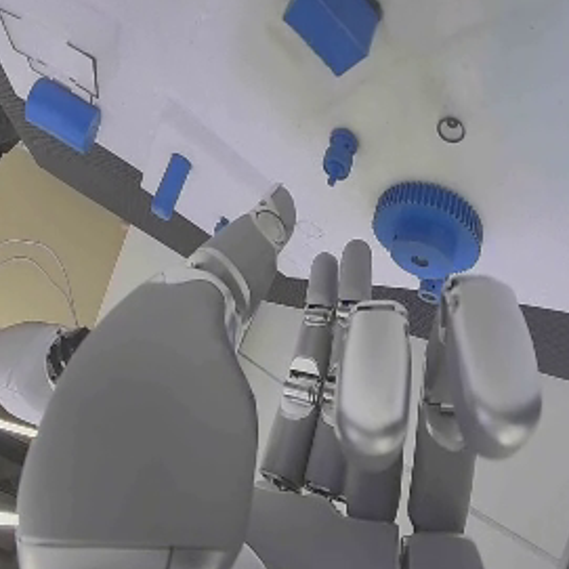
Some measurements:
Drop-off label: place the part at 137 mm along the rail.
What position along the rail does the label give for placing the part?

137 mm

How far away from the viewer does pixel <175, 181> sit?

0.183 meters

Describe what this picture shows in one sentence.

A grey robotic hand reaches over a white surface with several blue parts and a small ring lying on it.

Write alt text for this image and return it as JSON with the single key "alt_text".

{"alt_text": "Grey robotic hand above a white table scattered with blue mechanical parts"}

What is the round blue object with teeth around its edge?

A gear

